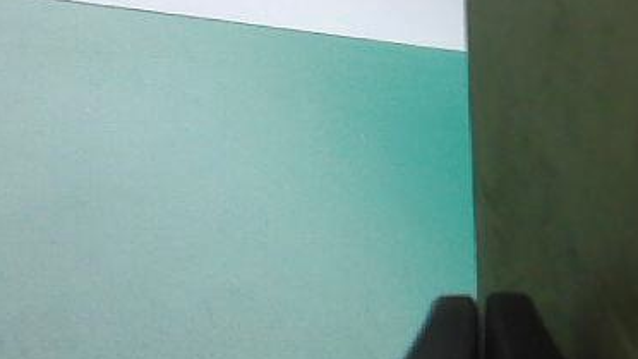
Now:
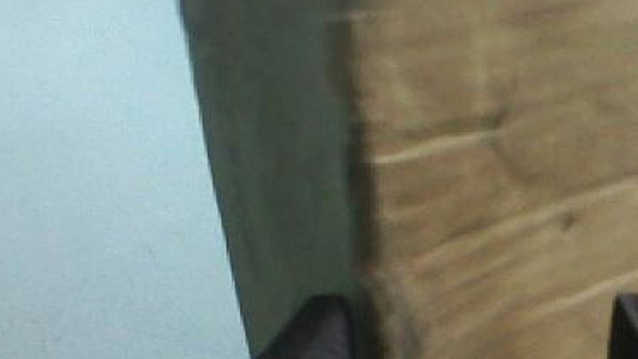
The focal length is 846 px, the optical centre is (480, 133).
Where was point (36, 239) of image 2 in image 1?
[104, 293]
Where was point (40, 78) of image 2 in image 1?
[112, 135]
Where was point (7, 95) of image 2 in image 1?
[82, 151]
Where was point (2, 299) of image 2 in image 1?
[71, 352]
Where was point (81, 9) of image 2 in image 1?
[150, 70]
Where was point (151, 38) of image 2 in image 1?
[213, 100]
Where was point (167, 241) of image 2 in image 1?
[223, 300]
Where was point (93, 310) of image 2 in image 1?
out of view
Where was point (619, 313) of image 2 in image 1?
on the gripper
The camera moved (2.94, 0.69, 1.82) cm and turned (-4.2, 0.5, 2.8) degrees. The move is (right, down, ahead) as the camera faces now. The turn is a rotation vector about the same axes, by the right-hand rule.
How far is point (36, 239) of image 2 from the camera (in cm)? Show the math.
In image 1: (104, 293)
Lens distortion: small
Corrected for the turn = (104, 293) rotated by (4.2, -0.5, -2.8) degrees = (106, 248)
Parallax in x = 106 - 36 = 70 px
Pixels from centre = 106 - 480 = -374 px
Depth = (focal length · move right - pixels from centre · move ahead) / parallax = (846 · 2.94 - (-374) · 1.82) / 70 = (2487.24 - (-680.68)) / 70 = 3167.92 / 70 = 45.3 cm
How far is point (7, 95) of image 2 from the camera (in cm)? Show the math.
In image 1: (82, 151)
Lens distortion: too large to triangulate
Depth by eye ≈ 51.0 cm
